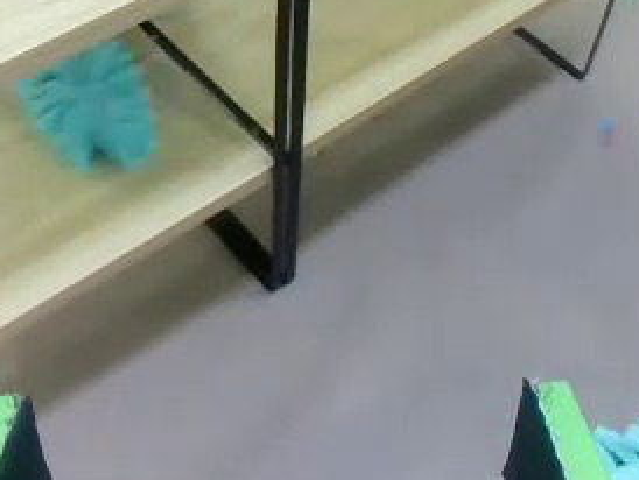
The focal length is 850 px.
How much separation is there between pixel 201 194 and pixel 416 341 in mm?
228

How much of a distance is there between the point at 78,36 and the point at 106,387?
337 mm

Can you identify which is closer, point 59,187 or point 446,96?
point 59,187

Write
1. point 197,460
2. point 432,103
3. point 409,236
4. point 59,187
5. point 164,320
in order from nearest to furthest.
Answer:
point 59,187, point 197,460, point 164,320, point 409,236, point 432,103

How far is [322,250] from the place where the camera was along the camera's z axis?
71.0 centimetres

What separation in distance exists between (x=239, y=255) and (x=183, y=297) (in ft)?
0.196

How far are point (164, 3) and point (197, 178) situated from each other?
17.6 centimetres

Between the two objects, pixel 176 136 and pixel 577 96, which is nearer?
pixel 176 136

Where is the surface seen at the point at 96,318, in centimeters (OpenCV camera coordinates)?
(-17.7, 6.4, 66.0)

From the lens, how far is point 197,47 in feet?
2.008

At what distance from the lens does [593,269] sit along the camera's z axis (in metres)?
0.717

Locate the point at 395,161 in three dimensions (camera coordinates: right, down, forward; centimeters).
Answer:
(7.0, -7.1, 76.8)

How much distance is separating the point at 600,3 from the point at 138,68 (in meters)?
0.602

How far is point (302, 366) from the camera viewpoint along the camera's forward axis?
649 millimetres

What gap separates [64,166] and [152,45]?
0.131 metres

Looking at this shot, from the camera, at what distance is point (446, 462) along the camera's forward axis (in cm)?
61.3

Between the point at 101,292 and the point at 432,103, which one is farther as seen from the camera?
the point at 432,103

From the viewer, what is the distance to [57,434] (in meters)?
0.603

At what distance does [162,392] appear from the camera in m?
0.628

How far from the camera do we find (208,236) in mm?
710

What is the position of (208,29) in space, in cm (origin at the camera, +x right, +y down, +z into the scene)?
(-8.3, -15.9, 62.3)

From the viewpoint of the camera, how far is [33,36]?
13.98 inches

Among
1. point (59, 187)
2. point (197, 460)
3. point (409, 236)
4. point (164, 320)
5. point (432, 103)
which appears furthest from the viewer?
point (432, 103)
